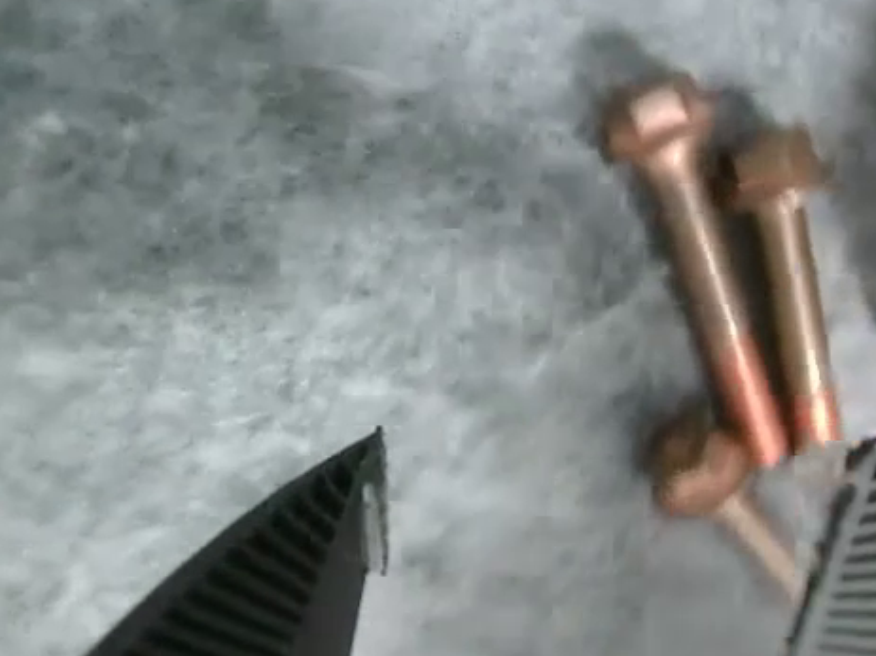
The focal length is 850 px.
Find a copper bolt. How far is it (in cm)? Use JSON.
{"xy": [778, 169], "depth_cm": 14.5}
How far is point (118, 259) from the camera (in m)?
0.14
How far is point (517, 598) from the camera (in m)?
0.16
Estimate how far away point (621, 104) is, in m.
0.14
